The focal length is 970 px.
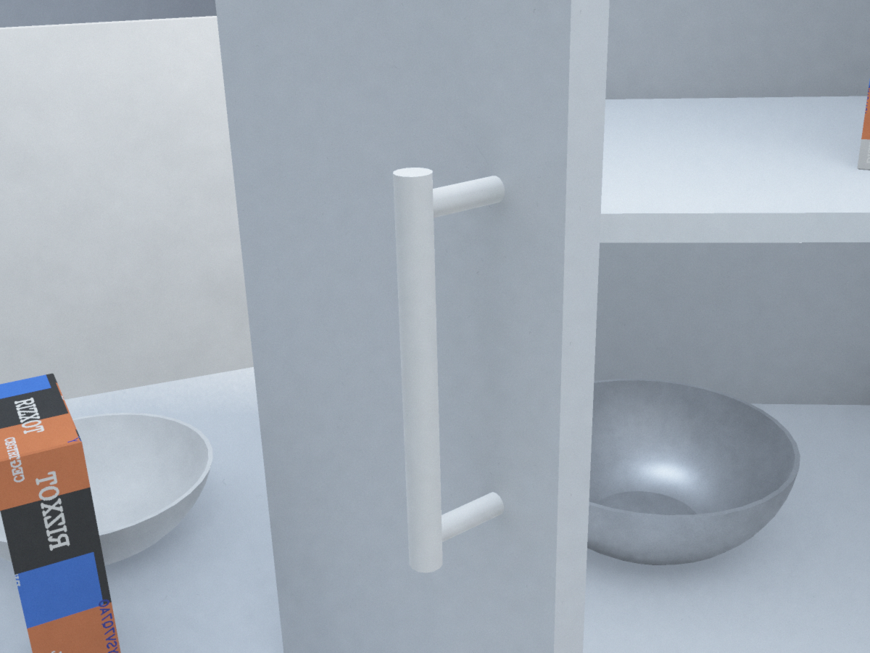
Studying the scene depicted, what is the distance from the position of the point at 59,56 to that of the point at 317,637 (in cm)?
73.4

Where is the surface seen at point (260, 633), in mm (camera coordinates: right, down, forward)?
(-102, 179, 569)

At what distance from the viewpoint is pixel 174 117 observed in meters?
1.045

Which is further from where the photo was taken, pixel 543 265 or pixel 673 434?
pixel 673 434

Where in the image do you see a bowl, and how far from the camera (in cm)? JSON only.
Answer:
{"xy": [682, 471], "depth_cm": 67.3}

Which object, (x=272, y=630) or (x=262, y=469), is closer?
(x=272, y=630)

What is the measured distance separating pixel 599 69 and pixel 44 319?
941 millimetres

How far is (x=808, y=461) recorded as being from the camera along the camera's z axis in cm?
70.6

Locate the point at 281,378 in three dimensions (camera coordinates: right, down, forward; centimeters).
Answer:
(-6.9, 2.3, 43.9)

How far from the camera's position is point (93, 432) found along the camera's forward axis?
0.721 m

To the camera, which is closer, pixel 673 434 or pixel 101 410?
pixel 673 434

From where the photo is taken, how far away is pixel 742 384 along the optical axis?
30.98 inches

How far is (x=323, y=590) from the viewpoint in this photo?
1.512 feet

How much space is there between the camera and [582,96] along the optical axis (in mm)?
257

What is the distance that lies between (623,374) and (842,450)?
17.3cm

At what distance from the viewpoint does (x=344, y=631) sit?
0.453 m

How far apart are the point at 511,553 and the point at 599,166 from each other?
13.6 cm

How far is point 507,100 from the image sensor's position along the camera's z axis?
273mm
